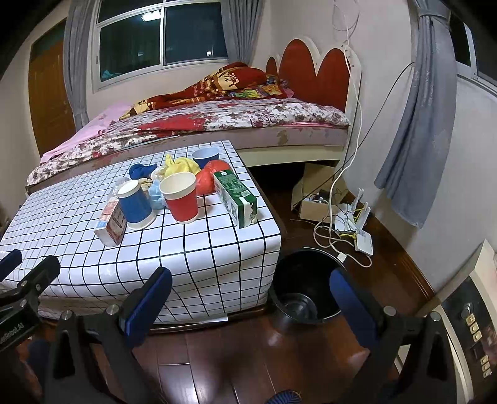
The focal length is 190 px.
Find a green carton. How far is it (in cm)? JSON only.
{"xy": [238, 199], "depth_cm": 31.8}
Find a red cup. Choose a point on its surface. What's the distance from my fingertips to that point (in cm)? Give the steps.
Where the fingertips would meet: pixel (251, 266), depth ≈ 12.9 cm
Red cup: pixel (182, 199), depth ≈ 30.9 cm
Forward = object depth − fingertip depth = 30.9 − 12.9 = 18.0 cm
Right of the fingertips ≈ -11.7 cm
Down from the fingertips ≈ -6.2 cm
Total distance = √(forward² + right² + down²) = √(18.0² + (-11.7)² + (-6.2)²) = 22.3 cm
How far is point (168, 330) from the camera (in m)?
0.486
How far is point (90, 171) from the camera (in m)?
0.629
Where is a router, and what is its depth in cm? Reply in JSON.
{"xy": [362, 231], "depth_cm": 86.5}
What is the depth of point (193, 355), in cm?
48.8
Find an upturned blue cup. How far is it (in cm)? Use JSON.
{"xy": [135, 204], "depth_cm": 31.3}
